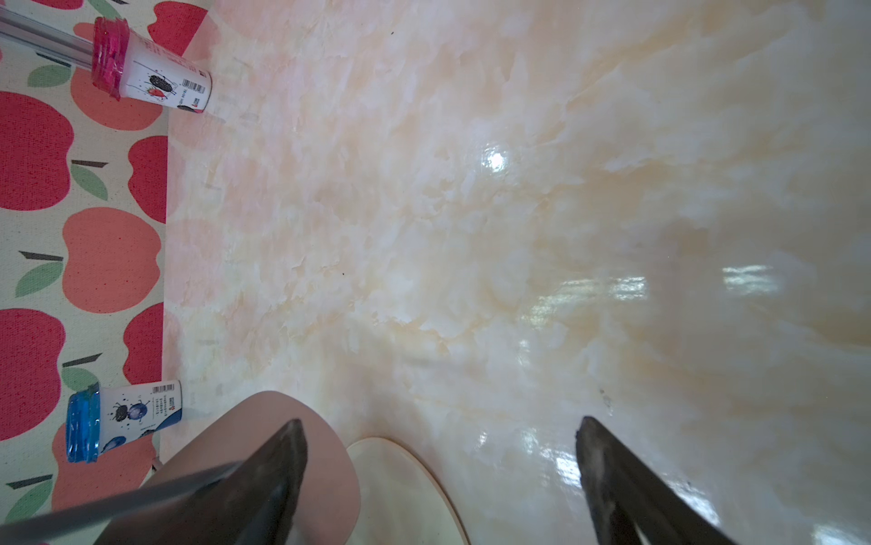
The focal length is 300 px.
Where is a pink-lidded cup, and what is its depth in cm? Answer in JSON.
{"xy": [134, 69], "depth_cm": 39.4}
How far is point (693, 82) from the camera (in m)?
0.12
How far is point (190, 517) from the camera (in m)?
0.06
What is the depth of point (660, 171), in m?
0.12
